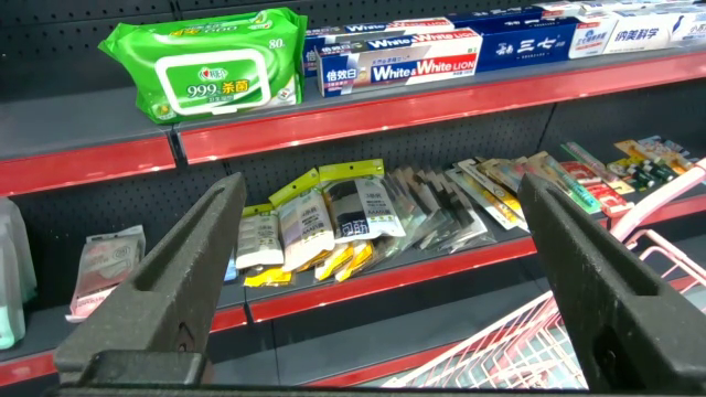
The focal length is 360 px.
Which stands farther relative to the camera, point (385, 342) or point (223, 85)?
point (385, 342)

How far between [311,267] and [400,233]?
20.2 centimetres

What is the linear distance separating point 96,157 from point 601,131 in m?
1.19

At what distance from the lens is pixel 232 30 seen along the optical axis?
1.306 ft

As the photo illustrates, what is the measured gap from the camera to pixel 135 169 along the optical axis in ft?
1.45

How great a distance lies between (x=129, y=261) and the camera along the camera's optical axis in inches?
29.45

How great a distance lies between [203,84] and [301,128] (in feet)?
0.41

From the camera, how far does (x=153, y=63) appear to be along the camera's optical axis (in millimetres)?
387

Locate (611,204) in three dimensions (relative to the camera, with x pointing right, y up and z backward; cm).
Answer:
(60.7, -0.8, -83.7)

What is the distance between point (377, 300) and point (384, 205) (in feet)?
1.41

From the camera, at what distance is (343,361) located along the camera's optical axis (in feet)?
3.25

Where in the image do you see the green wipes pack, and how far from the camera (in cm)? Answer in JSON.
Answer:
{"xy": [204, 61], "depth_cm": 39.3}

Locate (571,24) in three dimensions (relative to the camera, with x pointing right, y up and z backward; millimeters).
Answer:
(315, 250, -511)

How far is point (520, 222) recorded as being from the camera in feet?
2.62

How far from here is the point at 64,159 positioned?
0.42 metres

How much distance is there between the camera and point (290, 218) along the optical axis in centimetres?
80.3

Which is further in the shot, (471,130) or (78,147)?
(471,130)

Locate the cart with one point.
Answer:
(498,347)

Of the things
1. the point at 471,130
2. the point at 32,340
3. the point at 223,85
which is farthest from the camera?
the point at 471,130
